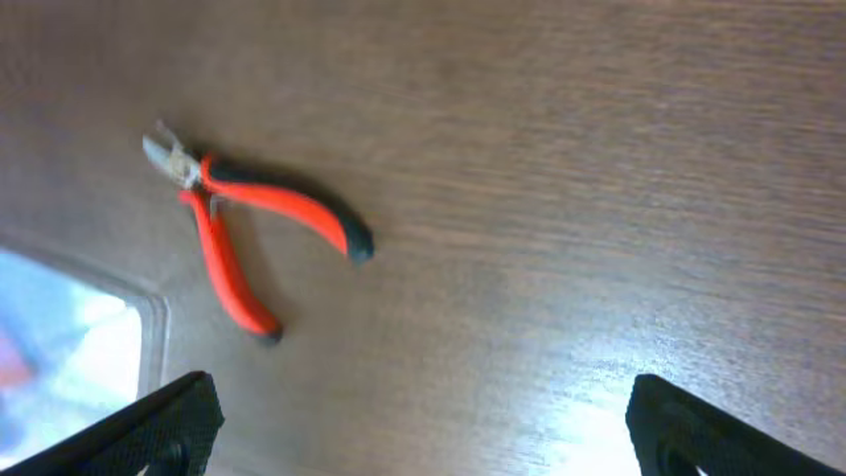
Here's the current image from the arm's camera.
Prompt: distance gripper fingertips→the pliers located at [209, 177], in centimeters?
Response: 13.9 cm in a straight line.

